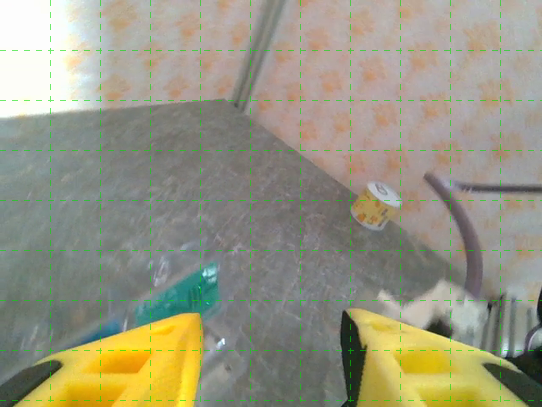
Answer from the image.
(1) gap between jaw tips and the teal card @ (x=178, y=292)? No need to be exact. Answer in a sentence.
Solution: The fingertips are 20 cm from the teal card @ (x=178, y=292).
